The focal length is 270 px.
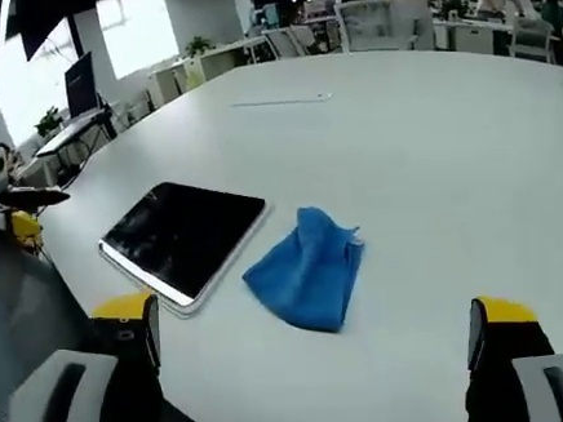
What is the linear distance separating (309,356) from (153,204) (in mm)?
317

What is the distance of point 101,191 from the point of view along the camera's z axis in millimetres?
491

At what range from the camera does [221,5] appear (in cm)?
464.2

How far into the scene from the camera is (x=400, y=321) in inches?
6.97

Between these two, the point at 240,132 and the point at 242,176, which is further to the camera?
the point at 240,132

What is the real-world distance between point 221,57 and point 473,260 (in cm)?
426.6

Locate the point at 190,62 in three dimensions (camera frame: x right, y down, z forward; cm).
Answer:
(-141.1, -217.5, 347.4)

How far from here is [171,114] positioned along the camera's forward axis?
2.750ft

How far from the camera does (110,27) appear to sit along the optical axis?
3.33 m

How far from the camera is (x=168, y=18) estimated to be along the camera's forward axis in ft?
13.18

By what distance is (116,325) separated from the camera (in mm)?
75

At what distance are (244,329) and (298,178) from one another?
0.20m

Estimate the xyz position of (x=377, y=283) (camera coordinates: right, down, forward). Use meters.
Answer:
(0.077, 0.061, 0.208)

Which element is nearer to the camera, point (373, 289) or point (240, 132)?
point (373, 289)

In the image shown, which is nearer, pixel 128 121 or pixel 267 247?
pixel 267 247

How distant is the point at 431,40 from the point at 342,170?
7.612 ft

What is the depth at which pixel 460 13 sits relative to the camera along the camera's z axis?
6.197 ft

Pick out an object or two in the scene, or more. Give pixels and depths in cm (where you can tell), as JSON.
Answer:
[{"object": "cloth", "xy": [309, 269], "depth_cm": 22.1}, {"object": "mirror", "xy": [182, 238]}]
